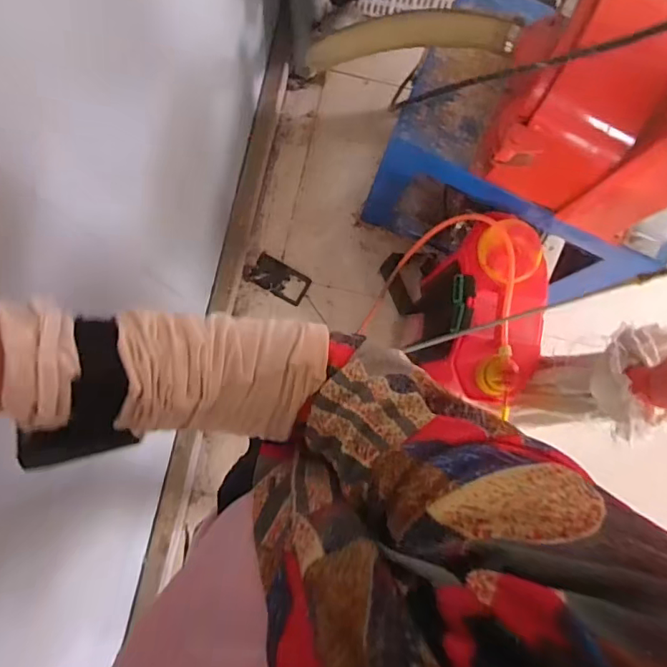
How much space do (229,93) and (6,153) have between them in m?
0.74

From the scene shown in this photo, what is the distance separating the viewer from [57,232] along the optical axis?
550mm

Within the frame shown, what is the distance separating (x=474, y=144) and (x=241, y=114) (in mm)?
574

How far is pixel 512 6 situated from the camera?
96.9 cm

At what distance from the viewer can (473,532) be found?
0.22 meters

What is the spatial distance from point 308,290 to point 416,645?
128.4 cm

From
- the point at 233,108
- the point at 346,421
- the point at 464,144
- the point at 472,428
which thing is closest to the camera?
the point at 472,428

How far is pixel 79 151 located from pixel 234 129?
27.40 inches

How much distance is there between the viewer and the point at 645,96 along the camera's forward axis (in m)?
0.78

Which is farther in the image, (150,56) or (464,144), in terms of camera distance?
(464,144)

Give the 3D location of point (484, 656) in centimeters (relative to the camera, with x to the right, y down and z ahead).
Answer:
(5.1, 11.0, 18.0)

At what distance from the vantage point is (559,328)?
1408 millimetres

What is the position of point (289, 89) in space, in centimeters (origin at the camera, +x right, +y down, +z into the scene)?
(-12.1, -67.5, 146.3)

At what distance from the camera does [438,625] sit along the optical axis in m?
0.20

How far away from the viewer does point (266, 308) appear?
4.717ft

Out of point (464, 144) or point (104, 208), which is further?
point (464, 144)

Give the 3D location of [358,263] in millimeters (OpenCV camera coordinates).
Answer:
(68, -193, 1454)

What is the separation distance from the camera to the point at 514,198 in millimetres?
1015

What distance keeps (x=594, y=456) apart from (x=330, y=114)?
49.77 inches

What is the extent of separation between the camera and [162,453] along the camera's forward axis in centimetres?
125.2

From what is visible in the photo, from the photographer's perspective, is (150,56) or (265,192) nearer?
(150,56)

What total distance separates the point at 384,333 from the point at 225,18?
0.86 metres

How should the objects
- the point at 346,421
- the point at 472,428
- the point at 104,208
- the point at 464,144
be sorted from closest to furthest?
the point at 472,428, the point at 346,421, the point at 104,208, the point at 464,144
